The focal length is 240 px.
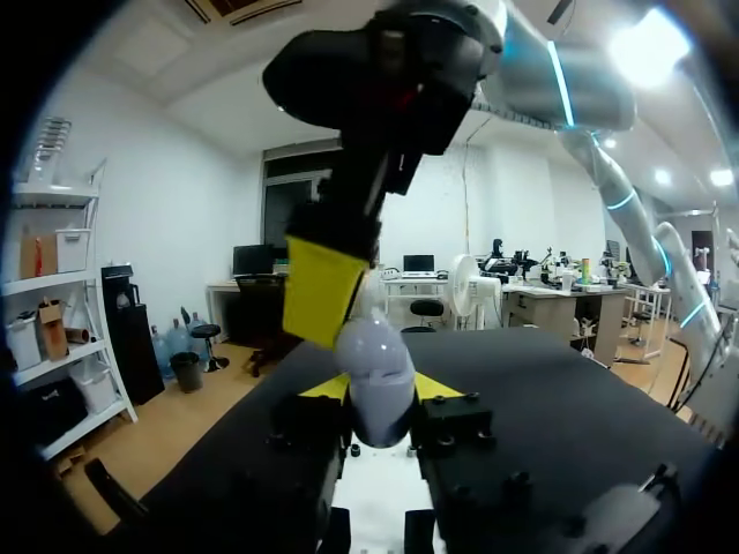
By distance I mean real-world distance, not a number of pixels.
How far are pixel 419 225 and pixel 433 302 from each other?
113.3 cm

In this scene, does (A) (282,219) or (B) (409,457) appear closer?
(B) (409,457)

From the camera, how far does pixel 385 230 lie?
9.223 feet

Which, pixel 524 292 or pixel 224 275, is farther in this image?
pixel 224 275

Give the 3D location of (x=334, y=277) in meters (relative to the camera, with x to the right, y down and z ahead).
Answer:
(-0.015, -0.002, 0.080)

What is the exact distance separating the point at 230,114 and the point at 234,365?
2476mm

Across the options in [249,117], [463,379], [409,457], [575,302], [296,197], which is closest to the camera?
[409,457]

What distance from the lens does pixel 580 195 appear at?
7.610ft

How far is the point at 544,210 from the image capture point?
2.403 m

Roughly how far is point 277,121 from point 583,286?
320.0 cm

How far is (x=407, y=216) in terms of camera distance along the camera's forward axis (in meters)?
2.766

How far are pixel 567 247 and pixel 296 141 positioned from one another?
147.33 inches

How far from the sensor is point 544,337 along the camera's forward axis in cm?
54.1

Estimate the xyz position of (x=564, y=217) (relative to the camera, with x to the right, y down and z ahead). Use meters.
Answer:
(2.356, -0.830, 2.387)

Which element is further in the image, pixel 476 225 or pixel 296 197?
pixel 296 197

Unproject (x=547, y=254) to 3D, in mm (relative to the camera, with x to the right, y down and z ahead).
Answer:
(1864, -308, 2233)

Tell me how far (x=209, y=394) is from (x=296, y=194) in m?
2.617

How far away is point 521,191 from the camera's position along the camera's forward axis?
2422 millimetres

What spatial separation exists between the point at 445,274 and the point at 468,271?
1.217m

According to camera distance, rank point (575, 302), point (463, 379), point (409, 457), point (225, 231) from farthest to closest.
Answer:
point (225, 231) > point (575, 302) > point (463, 379) > point (409, 457)

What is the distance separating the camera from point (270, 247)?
2554 mm

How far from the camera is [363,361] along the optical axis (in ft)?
0.271

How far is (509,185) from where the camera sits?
2439mm
